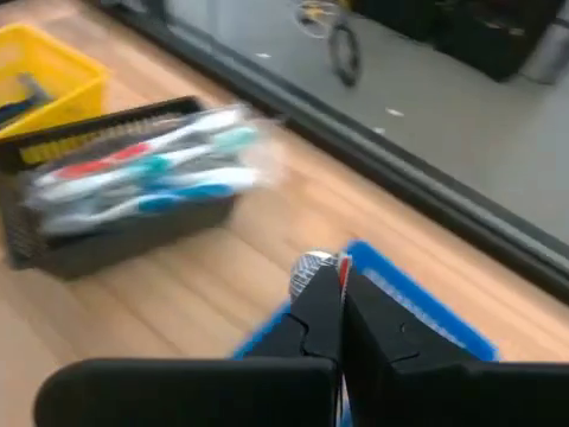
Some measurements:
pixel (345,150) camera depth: 36.9 centimetres
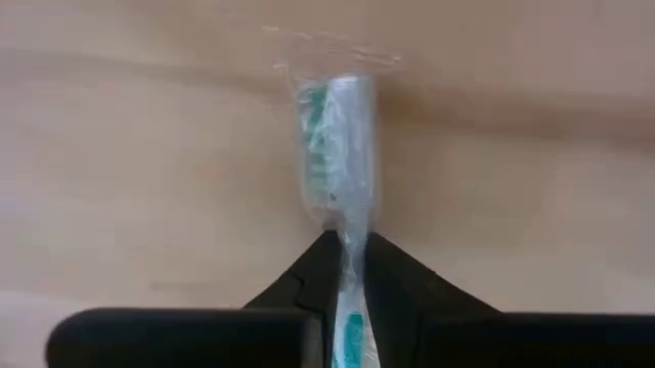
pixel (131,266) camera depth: 12.0 centimetres
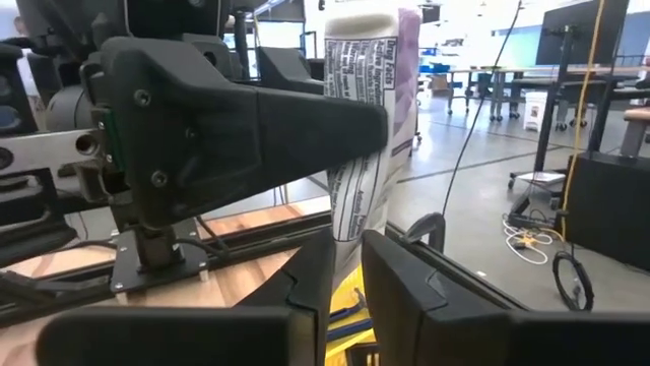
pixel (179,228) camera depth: 56.0 centimetres
